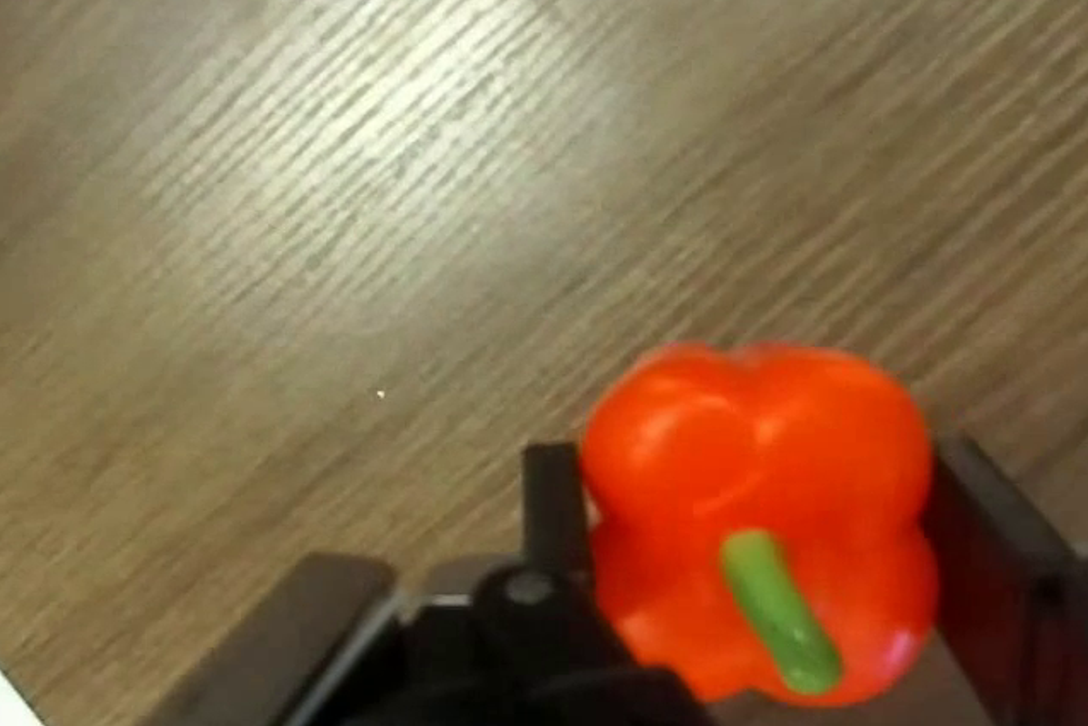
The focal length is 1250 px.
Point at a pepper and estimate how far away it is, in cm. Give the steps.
Position in the image: (757, 458)
Edges: (759, 345), (759, 689)
Size in the image = 689 - 345 = 344 px
True size ≈ 4.4 cm
Depth = focal length × true size / size in the image = 1250 × 4.4 / 344 = 16.0 cm
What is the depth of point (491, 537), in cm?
23.3
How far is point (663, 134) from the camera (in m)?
0.219
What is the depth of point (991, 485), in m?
0.152
